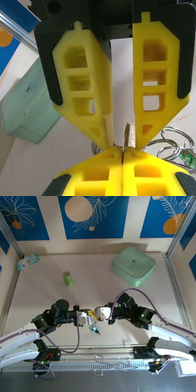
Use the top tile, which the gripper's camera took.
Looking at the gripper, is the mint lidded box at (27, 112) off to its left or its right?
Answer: Left.
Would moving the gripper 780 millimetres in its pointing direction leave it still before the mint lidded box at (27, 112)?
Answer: No.
